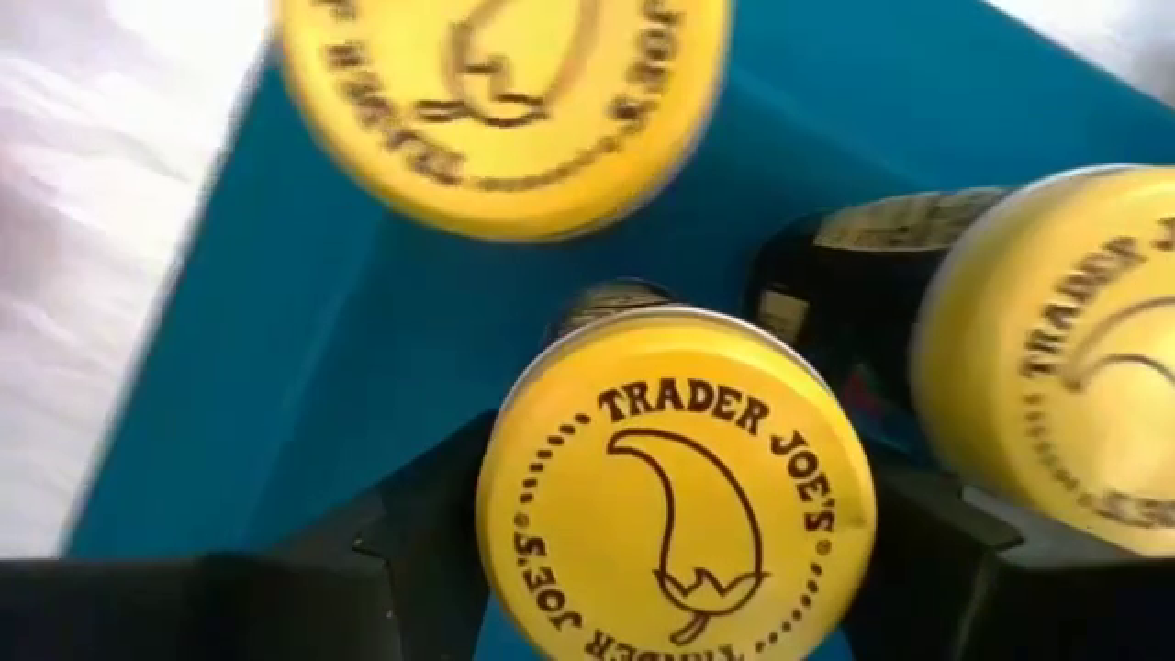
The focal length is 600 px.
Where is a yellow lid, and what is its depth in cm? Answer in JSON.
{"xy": [511, 111], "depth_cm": 6.1}
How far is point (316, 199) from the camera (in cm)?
17.1
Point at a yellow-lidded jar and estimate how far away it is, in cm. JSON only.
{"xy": [1041, 355], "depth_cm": 7.0}
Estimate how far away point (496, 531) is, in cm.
7.2
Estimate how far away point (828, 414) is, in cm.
6.9
